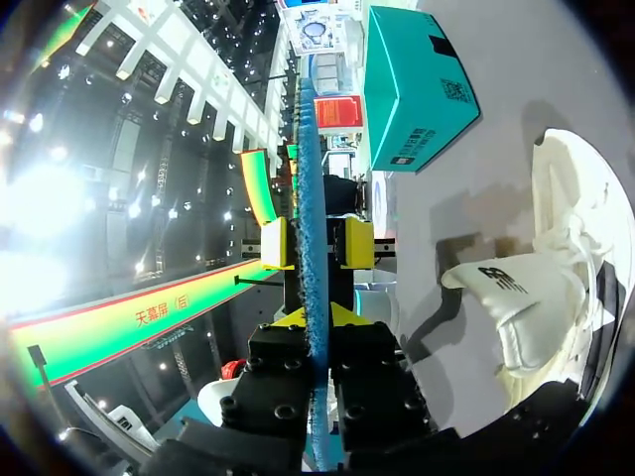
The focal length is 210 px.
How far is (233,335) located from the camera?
705.6 cm

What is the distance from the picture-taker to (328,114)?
6821mm

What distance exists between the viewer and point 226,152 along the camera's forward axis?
655.4 cm

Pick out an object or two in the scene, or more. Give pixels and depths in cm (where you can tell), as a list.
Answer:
- cream shoe (556, 297)
- empty teal shoebox (417, 80): 22.6 cm

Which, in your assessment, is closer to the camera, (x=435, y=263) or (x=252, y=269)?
(x=435, y=263)

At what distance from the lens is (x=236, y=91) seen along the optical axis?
243.52 inches

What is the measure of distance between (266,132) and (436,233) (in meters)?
8.849

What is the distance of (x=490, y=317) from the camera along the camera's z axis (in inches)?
8.40

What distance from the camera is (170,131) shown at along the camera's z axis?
165.04 inches

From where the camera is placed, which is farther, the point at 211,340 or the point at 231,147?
the point at 231,147

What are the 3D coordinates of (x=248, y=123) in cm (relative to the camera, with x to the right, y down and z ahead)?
(-286.1, -408.0, 714.8)

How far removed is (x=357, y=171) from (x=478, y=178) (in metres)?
7.581

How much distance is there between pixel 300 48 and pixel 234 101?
3284 mm

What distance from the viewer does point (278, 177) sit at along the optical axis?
808.5cm

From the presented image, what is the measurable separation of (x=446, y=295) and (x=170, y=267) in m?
6.125

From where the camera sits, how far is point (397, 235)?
0.850 meters

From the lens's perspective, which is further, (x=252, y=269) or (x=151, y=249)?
(x=252, y=269)

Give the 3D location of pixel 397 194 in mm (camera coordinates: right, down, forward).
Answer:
(316, -139, 836)
